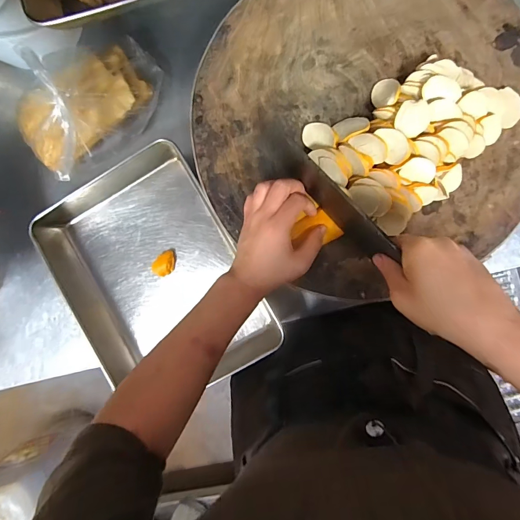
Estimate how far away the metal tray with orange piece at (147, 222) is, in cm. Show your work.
Edge pixels: (100, 175), (219, 380)
Actual size ≈ 38.0 cm
Apparent size = √((219 - 100)² + (380 - 175)²) = 237 px
Focal length ≈ 360 px
Depth = focal length × actual size / apparent size = 360 × 38.0 / 237 = 57.7 cm
